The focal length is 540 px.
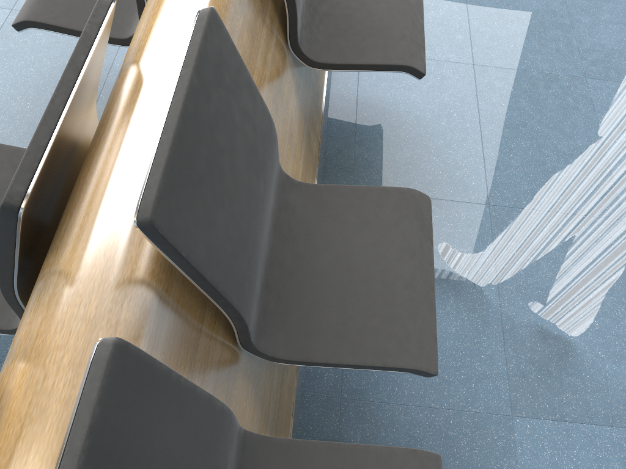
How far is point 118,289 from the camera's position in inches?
32.2

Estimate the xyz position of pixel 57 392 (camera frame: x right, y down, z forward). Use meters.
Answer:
(-0.34, 0.21, 0.72)

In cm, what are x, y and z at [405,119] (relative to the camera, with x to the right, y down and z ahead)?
(36, -45, 213)

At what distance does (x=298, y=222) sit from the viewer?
1.38m

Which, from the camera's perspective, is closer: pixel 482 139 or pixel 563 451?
pixel 563 451

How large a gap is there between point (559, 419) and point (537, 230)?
56 centimetres

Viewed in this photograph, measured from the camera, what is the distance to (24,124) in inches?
77.3

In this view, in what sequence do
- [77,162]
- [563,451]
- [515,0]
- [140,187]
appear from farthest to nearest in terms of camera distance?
[515,0], [563,451], [77,162], [140,187]

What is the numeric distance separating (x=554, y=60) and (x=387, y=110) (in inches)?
33.3

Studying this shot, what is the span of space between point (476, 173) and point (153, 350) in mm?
1504

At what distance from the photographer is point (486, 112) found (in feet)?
7.15

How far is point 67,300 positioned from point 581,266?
126 cm

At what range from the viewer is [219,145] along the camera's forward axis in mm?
972

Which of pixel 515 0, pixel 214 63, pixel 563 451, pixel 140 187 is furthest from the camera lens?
pixel 515 0

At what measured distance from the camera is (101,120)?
1.03 meters

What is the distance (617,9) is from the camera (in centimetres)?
262

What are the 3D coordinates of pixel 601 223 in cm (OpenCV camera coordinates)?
(69, -3, 130)

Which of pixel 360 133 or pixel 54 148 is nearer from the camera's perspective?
pixel 54 148

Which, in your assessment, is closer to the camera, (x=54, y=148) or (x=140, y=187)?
(x=54, y=148)

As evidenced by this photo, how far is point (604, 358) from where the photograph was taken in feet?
5.45

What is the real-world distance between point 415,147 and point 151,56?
3.97 ft

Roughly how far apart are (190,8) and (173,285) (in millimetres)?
621

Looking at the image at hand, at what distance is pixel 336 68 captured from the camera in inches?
67.3
